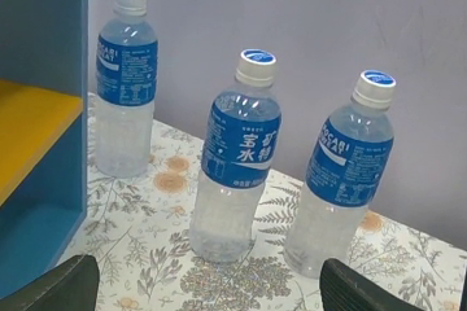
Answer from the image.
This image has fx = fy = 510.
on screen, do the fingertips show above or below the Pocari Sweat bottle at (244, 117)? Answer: below
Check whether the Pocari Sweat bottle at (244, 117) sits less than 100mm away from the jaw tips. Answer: nope
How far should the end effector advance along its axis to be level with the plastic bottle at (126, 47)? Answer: 362mm
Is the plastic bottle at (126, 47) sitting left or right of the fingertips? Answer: left
